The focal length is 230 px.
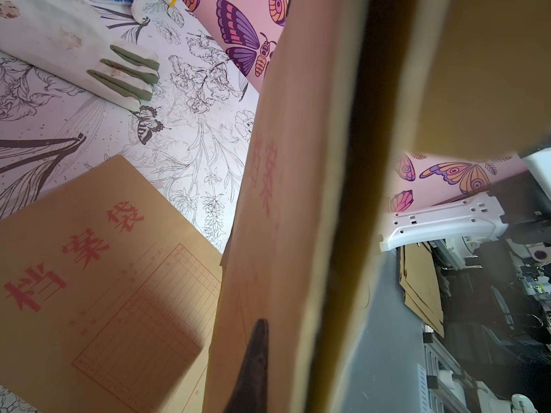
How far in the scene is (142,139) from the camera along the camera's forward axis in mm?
389

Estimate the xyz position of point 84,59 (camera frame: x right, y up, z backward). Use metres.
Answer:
(-0.309, 0.224, -0.366)

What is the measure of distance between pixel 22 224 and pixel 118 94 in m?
0.23

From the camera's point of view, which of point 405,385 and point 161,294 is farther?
point 405,385

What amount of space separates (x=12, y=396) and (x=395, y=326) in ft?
2.53

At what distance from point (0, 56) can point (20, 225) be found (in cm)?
22.8

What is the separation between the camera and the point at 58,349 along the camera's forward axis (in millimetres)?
241

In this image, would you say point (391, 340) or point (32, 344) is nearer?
point (32, 344)

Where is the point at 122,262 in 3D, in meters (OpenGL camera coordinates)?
(-0.203, -0.069, -0.306)

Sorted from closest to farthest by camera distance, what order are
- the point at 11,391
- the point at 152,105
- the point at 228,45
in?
the point at 11,391, the point at 152,105, the point at 228,45

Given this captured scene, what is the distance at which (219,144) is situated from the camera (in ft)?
1.64

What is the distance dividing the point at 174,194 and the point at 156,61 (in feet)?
0.88

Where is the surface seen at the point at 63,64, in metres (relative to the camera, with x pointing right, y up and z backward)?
(-0.321, 0.202, -0.342)

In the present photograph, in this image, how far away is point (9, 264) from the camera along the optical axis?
24.0cm

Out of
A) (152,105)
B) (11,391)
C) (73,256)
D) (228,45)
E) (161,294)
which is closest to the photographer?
(11,391)

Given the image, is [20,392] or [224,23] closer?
[20,392]

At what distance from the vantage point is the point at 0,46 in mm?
298

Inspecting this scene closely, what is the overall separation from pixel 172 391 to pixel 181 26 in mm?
699

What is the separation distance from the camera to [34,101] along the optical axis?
30.7cm

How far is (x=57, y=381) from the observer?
0.23m

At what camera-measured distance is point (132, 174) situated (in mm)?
355

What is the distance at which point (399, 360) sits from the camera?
63.2 cm

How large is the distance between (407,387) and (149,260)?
0.69 meters
